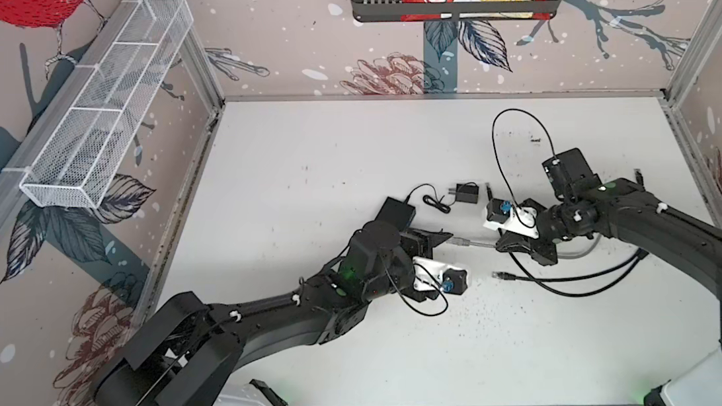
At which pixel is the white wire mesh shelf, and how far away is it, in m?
(73, 164), 0.716 m
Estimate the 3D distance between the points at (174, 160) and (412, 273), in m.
0.751
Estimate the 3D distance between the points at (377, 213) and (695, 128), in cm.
83.8
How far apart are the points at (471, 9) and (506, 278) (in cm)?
52.2
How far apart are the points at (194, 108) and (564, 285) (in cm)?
96.1
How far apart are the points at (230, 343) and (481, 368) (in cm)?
51.6
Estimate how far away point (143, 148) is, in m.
0.982
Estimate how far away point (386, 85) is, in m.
1.280
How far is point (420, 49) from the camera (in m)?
1.199
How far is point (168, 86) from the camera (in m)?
1.086
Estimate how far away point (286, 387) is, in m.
0.803
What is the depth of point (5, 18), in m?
0.675
